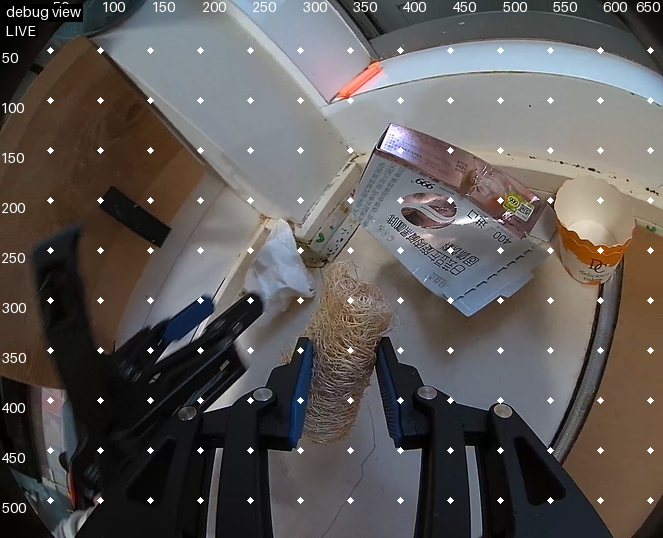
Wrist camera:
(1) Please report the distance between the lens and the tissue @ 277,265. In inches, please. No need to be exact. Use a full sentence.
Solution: The image puts the tissue @ 277,265 at a depth of 9 inches.
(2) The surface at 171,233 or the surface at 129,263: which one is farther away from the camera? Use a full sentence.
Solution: Depth comparison of the surface at 171,233 and the surface at 129,263: the farther is the surface at 171,233.
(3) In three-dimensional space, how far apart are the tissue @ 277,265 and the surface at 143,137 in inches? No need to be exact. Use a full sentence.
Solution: Going straight from the tissue @ 277,265 to the surface at 143,137 covers 7 inches.
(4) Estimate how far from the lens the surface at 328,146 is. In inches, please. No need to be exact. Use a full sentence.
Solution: The camera sees the surface at 328,146 at a depth of 9 inches.
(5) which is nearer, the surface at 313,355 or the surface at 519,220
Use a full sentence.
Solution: Looking at the surface at 313,355 and the surface at 519,220, what sits nearer the lens is the surface at 313,355.
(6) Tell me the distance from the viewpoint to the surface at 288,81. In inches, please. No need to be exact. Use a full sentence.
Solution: The surface at 288,81 lies at roughly 7 inches from the camera.
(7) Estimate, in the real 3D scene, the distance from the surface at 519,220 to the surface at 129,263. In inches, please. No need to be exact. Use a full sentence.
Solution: The segment joining the surface at 519,220 and the surface at 129,263 has a length of 14 inches.
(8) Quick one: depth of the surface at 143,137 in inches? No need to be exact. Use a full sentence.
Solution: The surface at 143,137 is at a depth of 6 inches.
